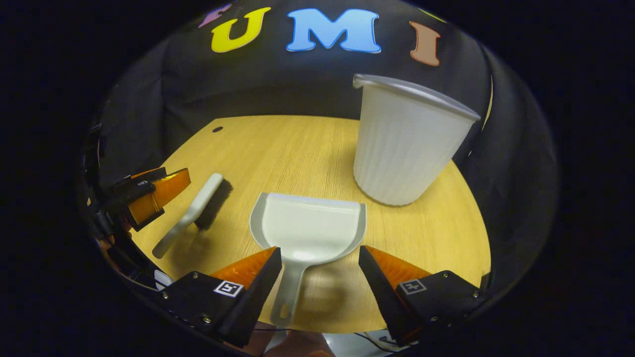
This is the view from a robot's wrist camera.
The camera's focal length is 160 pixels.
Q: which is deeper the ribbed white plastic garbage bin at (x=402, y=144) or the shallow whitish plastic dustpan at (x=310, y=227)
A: the shallow whitish plastic dustpan
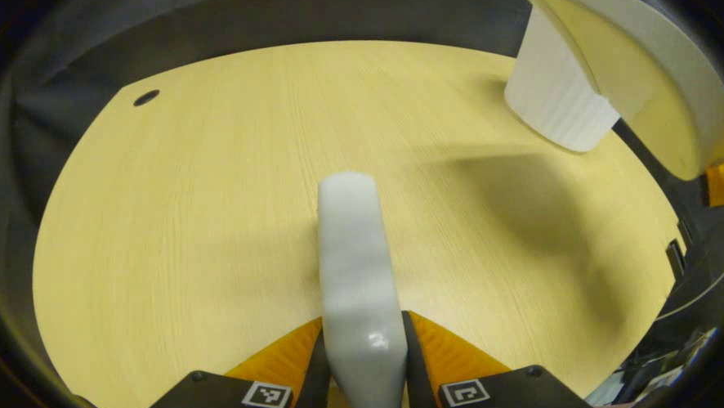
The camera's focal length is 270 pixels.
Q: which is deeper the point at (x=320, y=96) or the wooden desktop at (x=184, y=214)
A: the point at (x=320, y=96)
